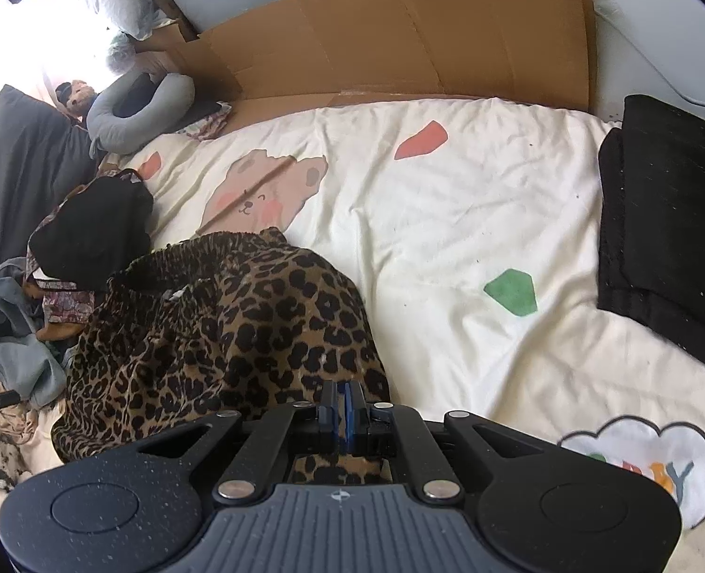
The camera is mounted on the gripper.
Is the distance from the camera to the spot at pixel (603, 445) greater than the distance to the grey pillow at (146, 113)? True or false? False.
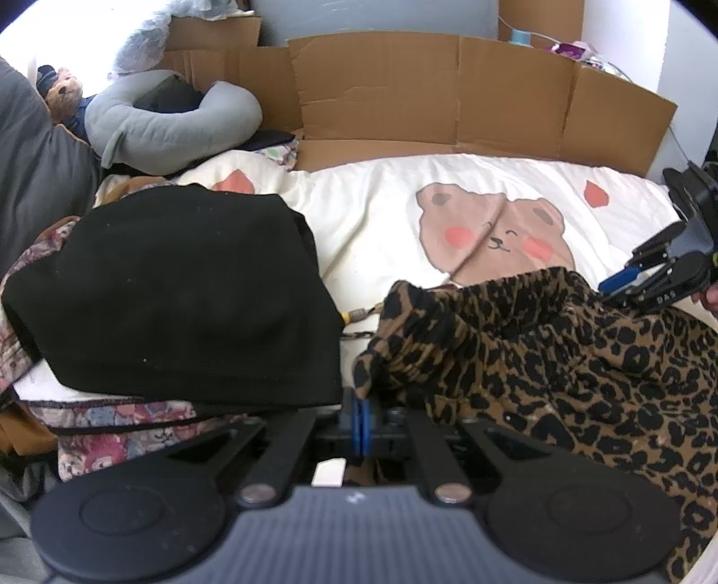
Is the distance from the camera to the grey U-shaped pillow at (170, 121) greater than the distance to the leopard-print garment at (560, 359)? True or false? True.
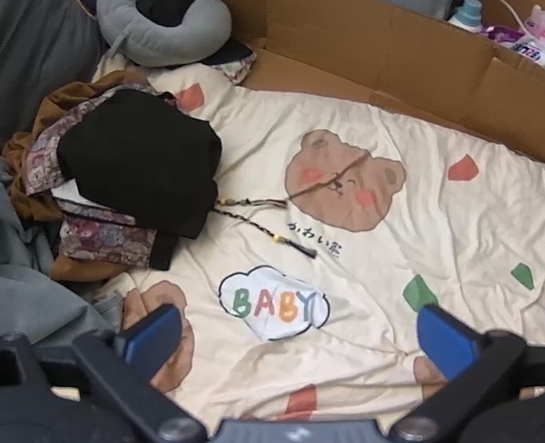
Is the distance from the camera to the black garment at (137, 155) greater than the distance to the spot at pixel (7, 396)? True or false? True.
